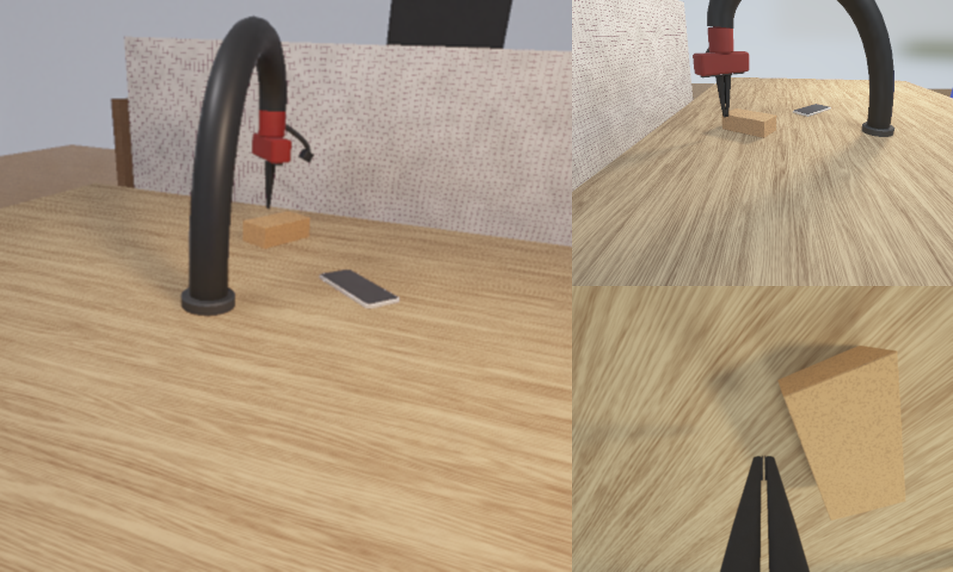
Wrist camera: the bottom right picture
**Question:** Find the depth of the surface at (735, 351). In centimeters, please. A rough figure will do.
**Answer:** 15 cm

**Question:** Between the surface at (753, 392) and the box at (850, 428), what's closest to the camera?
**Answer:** the box at (850, 428)

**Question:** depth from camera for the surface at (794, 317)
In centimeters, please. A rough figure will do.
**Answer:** 14 cm

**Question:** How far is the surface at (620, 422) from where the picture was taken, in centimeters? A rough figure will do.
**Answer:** 18 cm

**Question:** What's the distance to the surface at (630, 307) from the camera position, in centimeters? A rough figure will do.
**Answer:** 14 cm

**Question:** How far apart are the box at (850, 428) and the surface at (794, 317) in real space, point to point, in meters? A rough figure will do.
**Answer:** 0.10 m

